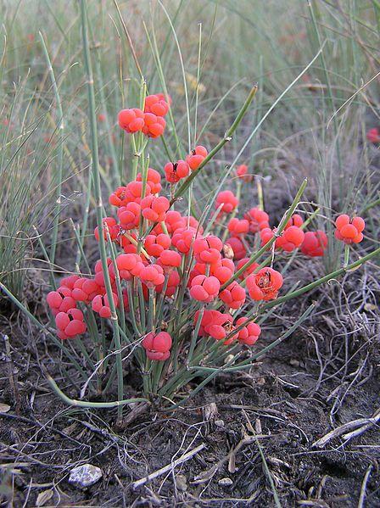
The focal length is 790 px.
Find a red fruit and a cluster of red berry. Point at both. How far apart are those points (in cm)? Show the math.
Red fruit: at (265, 284), depth ≈ 17.9 cm
Cluster of red berry: at (181, 249), depth ≈ 18.3 cm
Offset in the image plane ≈ 2.1 cm
Depth offset = 18.3 − 17.9 = 0.4 cm
Total distance = √(offset in the image plane² + depth offset²) = √(2.1² + 0.4²) = 2.1 cm
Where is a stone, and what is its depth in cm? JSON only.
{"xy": [85, 475], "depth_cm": 18.6}
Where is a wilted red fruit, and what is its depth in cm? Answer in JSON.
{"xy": [215, 325], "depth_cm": 18.6}
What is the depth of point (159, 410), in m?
0.200
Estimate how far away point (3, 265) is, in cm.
22.1
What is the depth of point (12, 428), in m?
0.198
